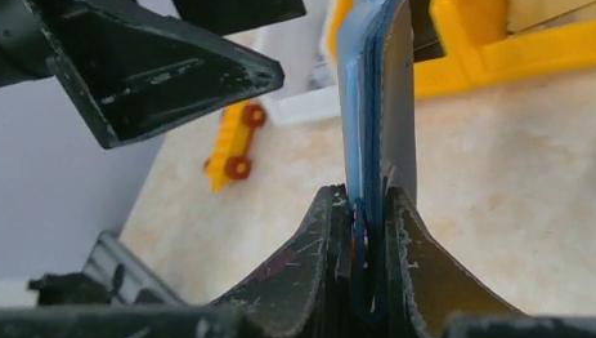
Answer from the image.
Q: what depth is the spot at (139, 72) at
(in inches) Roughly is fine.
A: 10 in
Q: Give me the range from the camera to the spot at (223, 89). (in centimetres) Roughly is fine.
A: 26 cm
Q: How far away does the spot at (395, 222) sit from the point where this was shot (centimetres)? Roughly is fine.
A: 11 cm
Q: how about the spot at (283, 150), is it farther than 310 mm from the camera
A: Yep
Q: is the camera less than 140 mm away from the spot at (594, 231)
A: Nope
